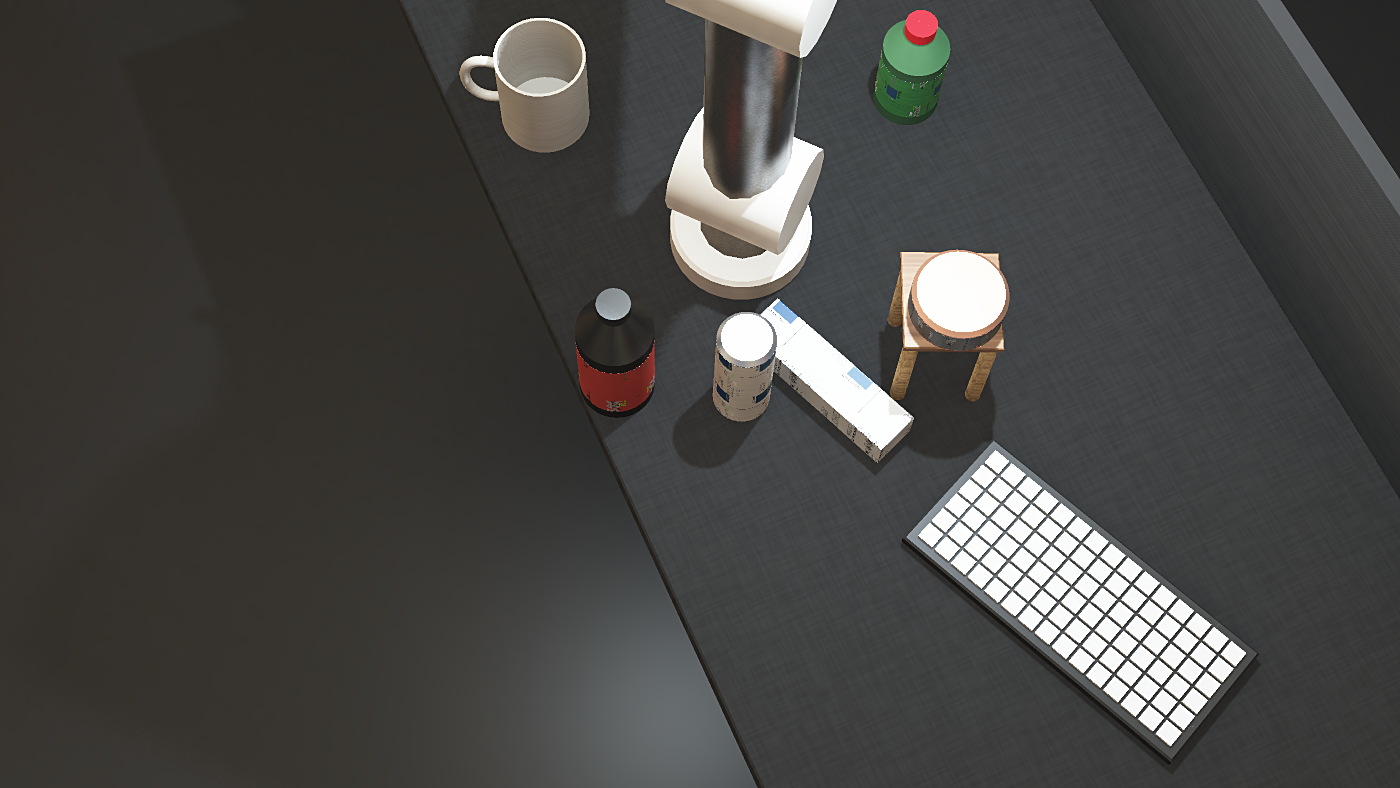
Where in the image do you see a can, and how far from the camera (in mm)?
(958, 300), 1650 mm

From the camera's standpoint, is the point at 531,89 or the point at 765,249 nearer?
the point at 765,249

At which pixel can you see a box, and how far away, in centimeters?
[835,385], 175.3 centimeters

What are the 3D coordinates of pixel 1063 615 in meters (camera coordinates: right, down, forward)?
(0.321, 0.195, 1.691)

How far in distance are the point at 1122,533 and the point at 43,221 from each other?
1.579 meters

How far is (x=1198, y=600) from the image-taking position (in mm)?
1716

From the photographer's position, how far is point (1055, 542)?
1717 mm

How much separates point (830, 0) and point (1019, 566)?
0.554m

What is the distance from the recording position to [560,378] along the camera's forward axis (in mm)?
2524

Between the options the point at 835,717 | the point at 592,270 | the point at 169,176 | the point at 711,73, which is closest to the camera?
the point at 711,73

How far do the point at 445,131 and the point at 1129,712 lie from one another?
1.396m

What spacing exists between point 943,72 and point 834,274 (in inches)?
8.69

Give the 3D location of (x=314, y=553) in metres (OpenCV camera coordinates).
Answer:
(-0.488, 0.202, 2.424)

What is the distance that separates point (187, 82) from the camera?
2.688m

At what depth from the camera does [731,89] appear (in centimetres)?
152.9

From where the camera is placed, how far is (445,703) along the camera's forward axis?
2.353 meters

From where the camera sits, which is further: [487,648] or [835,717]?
[487,648]

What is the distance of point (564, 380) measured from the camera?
2523 mm

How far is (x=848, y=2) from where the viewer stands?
6.416 ft
